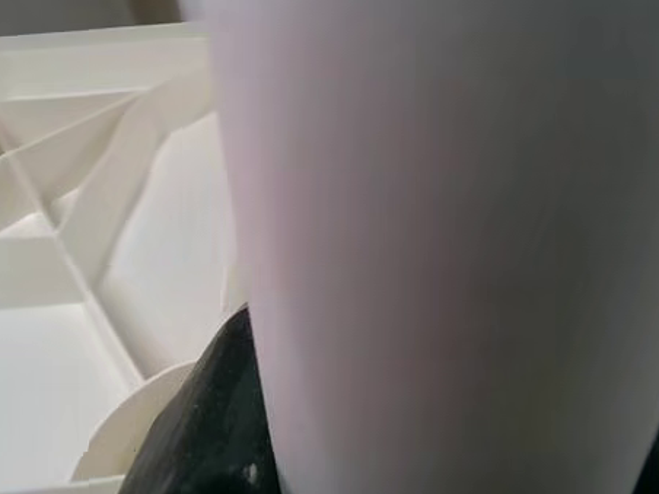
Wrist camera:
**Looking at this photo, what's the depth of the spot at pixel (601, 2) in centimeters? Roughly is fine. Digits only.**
4

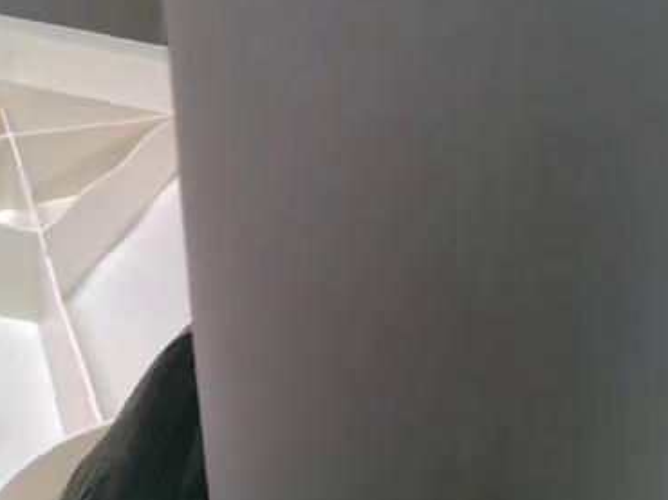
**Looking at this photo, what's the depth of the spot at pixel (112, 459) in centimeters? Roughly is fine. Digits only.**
6

